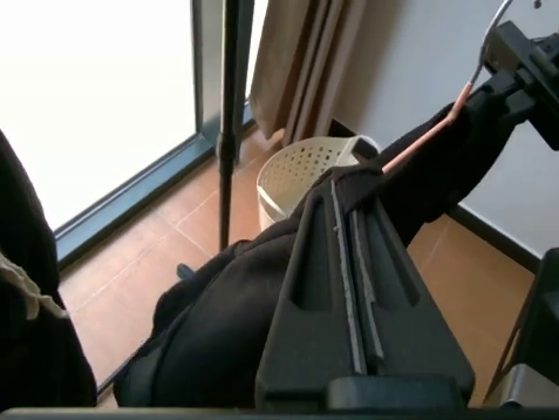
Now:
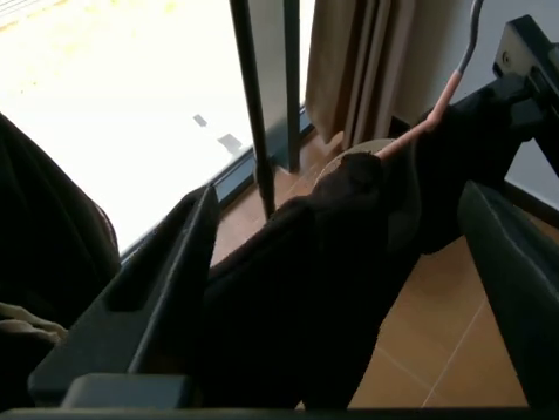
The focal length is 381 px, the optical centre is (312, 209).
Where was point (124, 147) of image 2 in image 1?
[55, 122]
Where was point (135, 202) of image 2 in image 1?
[60, 184]
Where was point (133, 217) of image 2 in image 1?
[55, 201]
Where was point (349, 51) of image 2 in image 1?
[298, 50]
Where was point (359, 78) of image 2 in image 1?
[304, 78]
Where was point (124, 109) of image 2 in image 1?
[59, 81]
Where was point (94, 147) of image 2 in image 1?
[19, 118]
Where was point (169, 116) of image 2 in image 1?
[107, 95]
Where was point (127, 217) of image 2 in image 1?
[49, 201]
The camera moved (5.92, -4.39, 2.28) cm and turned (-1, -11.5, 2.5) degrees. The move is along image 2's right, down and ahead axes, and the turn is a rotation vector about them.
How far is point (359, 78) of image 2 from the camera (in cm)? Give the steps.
In image 1: (304, 78)
Lens distortion: small
With the camera's turn undone = (304, 78) rotated by (1, 11.5, -2.5) degrees = (375, 67)
Disparity in x = 375 − 359 = 16 px
Pixels from centre = 375 − 312 = 63 px
Depth = (focal length × move right − pixels from centre × move ahead) / disparity = (381 × 5.92 − 63 × 2.28) / 16 = (2255.52 − 143.64) / 16 = 2111.88 / 16 = 132.0 cm
